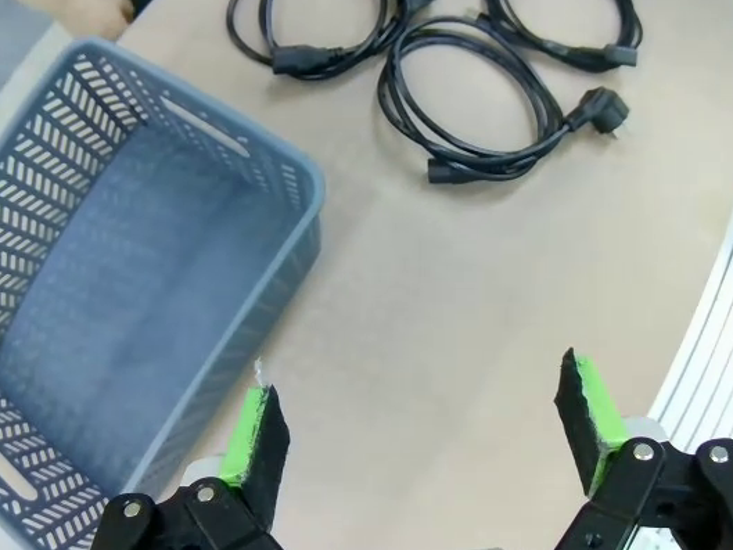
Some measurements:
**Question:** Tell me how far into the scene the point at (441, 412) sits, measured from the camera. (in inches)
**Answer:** 14.6 inches

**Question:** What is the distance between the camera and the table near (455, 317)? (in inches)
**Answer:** 15.1 inches

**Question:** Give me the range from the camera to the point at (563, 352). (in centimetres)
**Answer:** 37.8 centimetres

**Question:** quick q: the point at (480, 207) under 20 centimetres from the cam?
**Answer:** No

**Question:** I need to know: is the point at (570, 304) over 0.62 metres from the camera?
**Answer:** No

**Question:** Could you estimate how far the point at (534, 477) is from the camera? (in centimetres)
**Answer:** 36.3 centimetres

